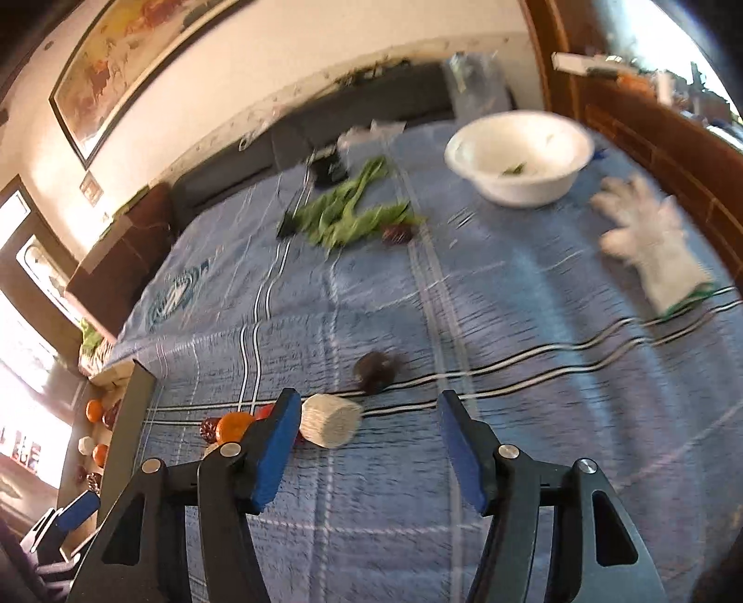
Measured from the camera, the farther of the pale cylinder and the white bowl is the white bowl.
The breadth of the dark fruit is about 2.3 cm.
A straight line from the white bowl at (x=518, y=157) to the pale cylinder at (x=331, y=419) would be 31.8 cm long.
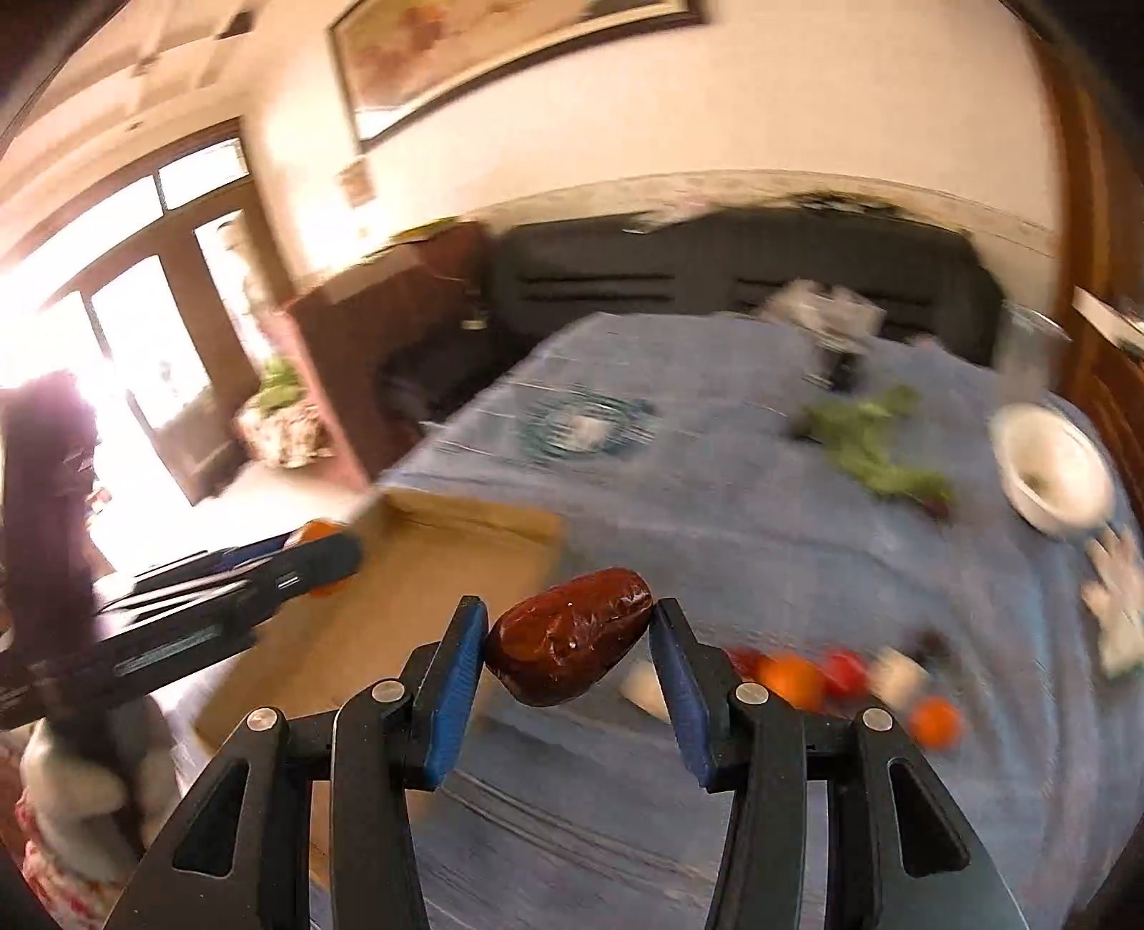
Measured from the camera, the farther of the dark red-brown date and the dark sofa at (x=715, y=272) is the dark sofa.
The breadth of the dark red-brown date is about 3.1 cm.
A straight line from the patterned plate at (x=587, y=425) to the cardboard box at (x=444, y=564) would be 22.4 cm long.
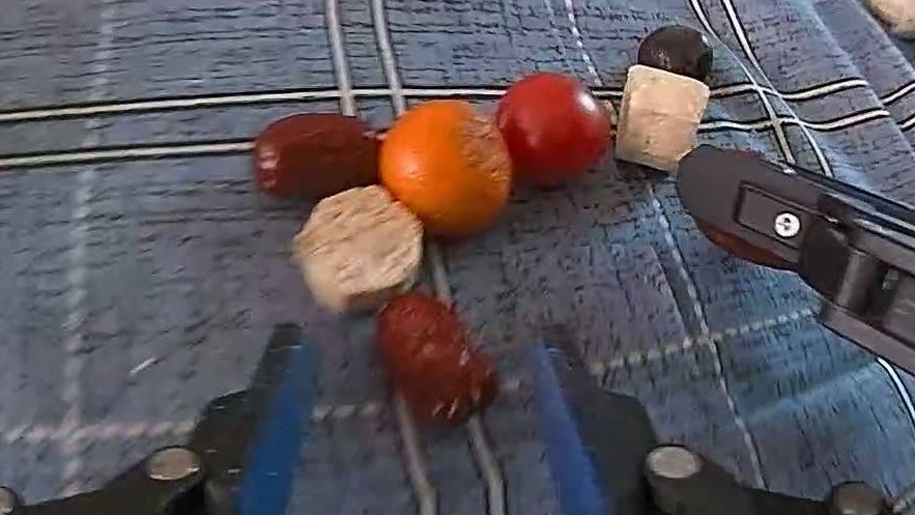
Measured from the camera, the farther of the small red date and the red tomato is the red tomato.
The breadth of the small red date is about 1.9 cm.
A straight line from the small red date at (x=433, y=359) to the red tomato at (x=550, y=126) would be 6.8 cm long.
